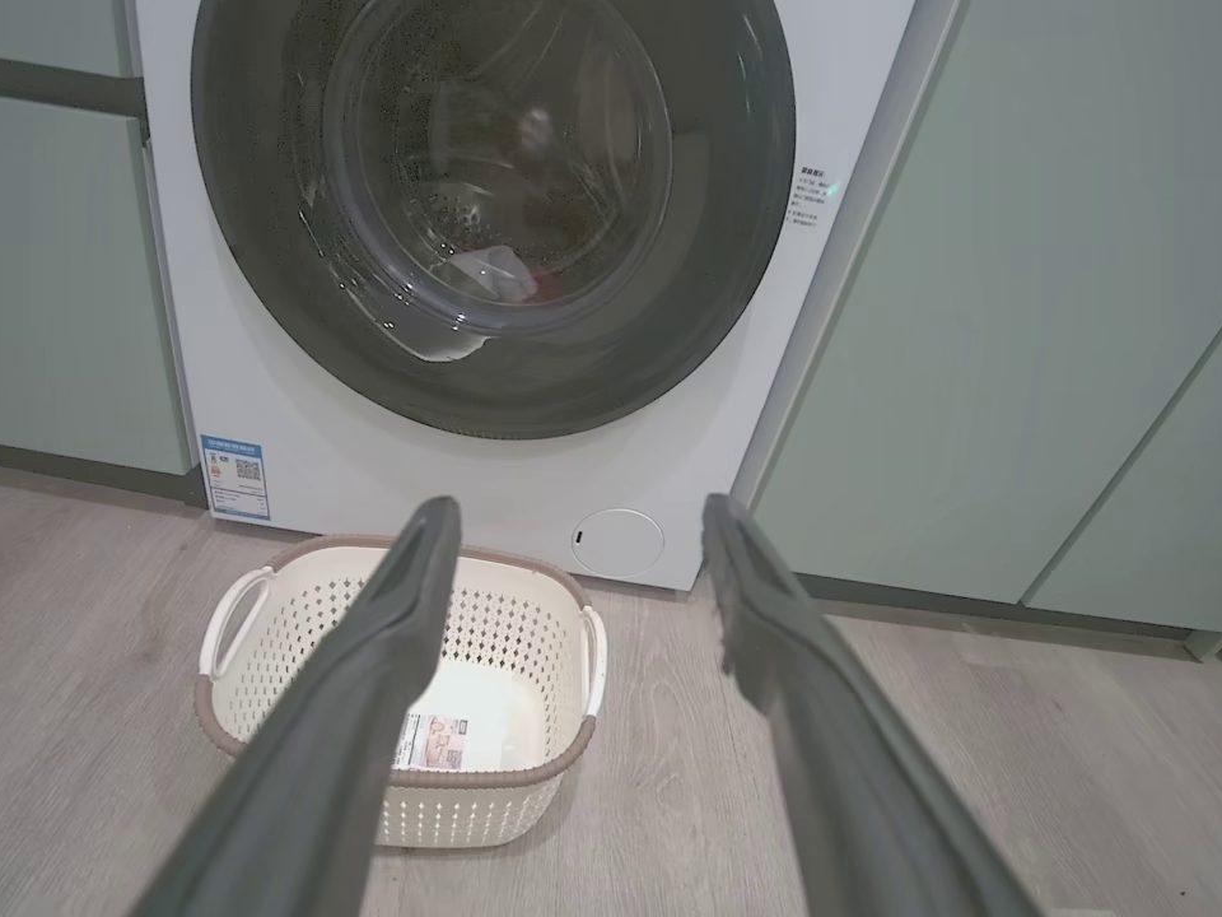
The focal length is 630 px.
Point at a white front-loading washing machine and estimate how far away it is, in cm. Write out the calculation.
Position in the image: (498, 192)
Opposite edges: (171, 294), (803, 294)
Span in the image = 803 - 171 = 632 px
Physical span ≈ 60.8 cm
Depth = focal length * physical span / span in the image = 630 * 60.8 / 632 = 60.6 cm
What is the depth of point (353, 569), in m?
0.607
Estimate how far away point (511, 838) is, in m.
0.506
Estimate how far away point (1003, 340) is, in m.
0.623
